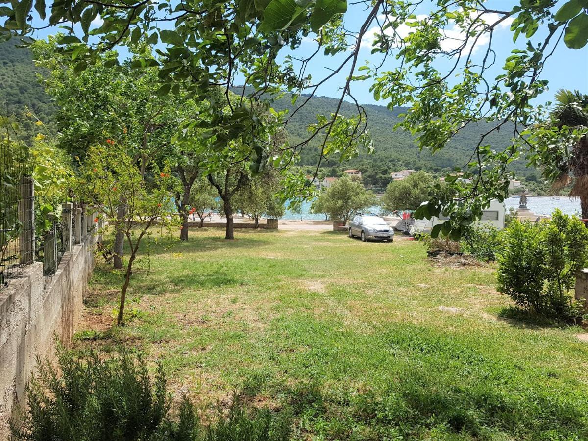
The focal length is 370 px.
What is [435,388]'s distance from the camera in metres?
3.78

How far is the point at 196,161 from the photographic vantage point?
1541 cm

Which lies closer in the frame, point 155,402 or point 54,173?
point 155,402

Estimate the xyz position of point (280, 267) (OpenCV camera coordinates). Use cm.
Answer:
(-44, 154, 1190)

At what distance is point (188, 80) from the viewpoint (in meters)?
2.23

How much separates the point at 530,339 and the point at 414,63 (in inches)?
169

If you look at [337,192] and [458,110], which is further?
[337,192]

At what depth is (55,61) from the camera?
8.95 meters

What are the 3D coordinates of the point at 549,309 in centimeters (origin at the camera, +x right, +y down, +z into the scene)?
(445, 155, 639)

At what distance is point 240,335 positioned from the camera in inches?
215

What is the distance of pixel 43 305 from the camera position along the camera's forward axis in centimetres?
323

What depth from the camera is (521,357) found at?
468 cm

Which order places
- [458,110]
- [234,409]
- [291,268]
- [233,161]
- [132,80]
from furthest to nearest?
[291,268] > [132,80] > [458,110] > [233,161] > [234,409]

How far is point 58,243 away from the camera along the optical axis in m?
4.57

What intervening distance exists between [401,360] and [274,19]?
4487 millimetres

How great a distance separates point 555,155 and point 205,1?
3648 mm

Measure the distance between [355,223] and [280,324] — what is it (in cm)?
1779

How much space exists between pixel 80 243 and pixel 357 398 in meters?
5.70

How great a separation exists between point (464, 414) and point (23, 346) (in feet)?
11.8

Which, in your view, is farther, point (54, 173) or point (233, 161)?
point (54, 173)

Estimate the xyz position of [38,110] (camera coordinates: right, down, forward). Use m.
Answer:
(-13.13, -5.63, 18.80)

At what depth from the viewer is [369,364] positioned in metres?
4.42

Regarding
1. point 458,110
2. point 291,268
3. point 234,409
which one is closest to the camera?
point 234,409
